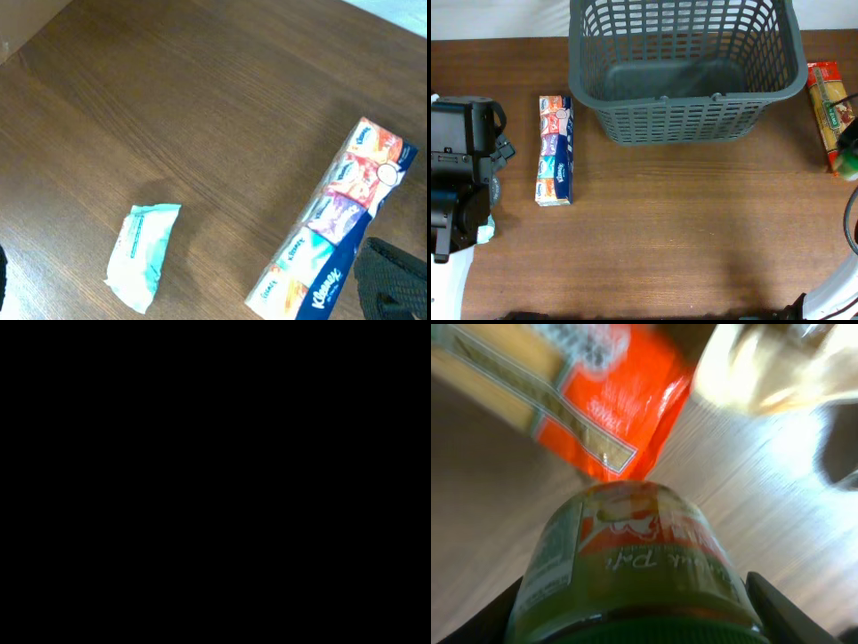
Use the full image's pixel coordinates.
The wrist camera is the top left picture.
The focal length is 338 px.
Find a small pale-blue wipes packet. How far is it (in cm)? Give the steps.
Pixel: (143, 256)
Endpoints: (124, 303), (153, 205)
Span in pixels = √((153 − 124)² + (303 − 205)²) = 102 px
True span ≈ 11.4 cm
Distance from the camera = focal length × true span ÷ span in pixels = 338 × 11.4 ÷ 102 = 37.8 cm
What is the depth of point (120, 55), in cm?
56.1
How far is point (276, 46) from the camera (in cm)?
54.6
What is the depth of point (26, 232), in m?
0.453
